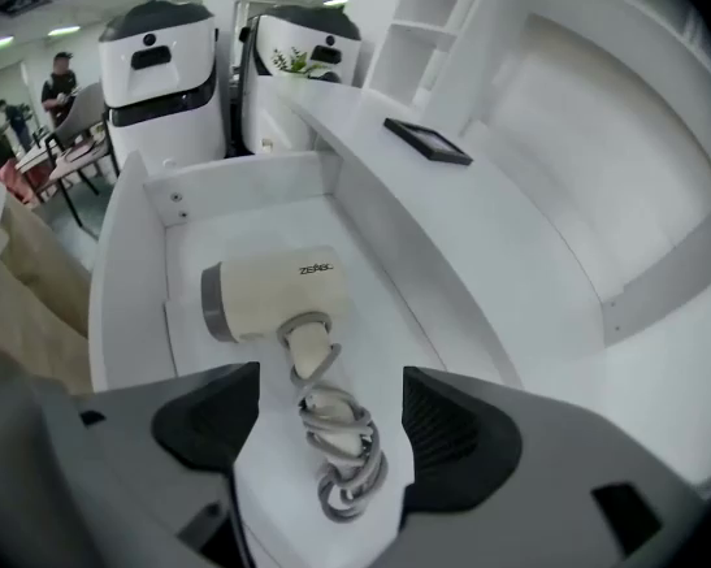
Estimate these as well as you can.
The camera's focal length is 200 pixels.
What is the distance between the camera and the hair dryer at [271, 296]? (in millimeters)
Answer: 138 millimeters
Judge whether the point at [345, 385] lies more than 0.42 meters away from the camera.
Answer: no
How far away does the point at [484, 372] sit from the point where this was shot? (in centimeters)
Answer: 18.9 centimeters
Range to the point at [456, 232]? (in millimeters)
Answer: 173 millimeters
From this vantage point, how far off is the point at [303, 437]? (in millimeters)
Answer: 157 millimeters
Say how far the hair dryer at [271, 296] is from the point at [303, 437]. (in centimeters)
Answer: 14.0 centimeters
